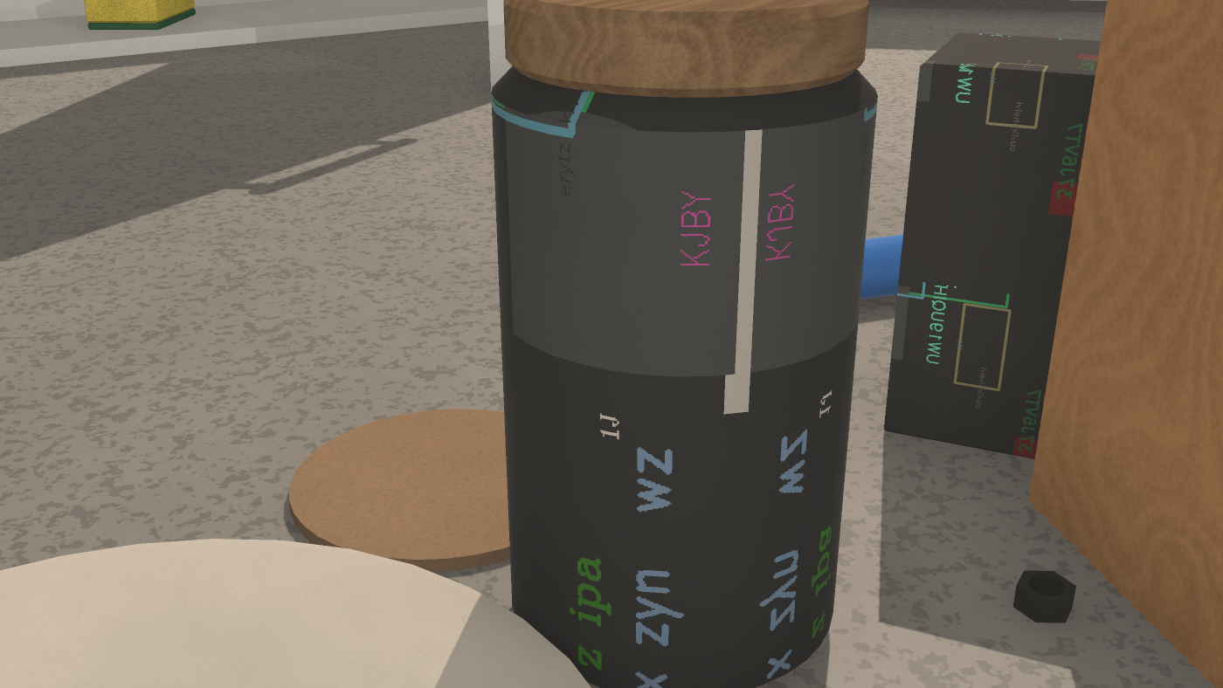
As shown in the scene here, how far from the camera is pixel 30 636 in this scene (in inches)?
10.74

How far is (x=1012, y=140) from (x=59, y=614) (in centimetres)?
27.8

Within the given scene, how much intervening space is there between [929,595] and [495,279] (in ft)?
0.88

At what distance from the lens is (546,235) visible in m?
0.23

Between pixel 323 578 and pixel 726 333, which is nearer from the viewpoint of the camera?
pixel 726 333

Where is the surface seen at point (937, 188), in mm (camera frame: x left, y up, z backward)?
(-96, 46, -353)

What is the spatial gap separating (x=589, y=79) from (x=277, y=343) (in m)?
0.28

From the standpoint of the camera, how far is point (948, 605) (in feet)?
0.99

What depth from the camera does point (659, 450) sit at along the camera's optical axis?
237mm

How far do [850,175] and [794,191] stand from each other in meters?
0.02

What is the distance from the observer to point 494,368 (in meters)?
0.43

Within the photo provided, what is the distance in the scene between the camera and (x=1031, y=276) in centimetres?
35.1

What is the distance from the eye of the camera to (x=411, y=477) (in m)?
0.35

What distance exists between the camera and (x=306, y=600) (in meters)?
0.28

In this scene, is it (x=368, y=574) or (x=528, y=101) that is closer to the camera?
(x=528, y=101)

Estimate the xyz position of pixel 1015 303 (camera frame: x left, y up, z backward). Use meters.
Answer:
(-0.120, 0.012, -0.356)

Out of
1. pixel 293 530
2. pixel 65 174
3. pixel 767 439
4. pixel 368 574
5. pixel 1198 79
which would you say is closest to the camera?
pixel 767 439
